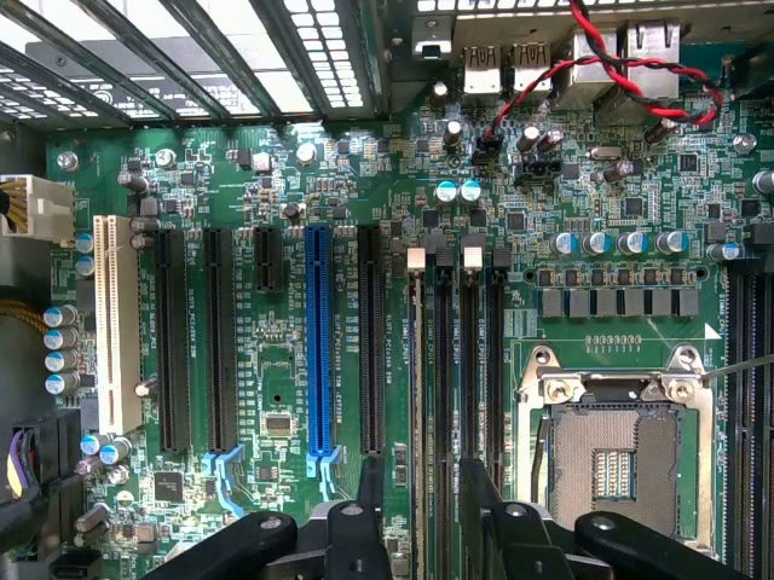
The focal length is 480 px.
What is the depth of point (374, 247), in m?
0.184
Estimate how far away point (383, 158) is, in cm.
18.9
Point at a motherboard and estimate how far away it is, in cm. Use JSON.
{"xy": [307, 299], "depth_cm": 18.3}
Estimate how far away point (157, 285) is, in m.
0.186
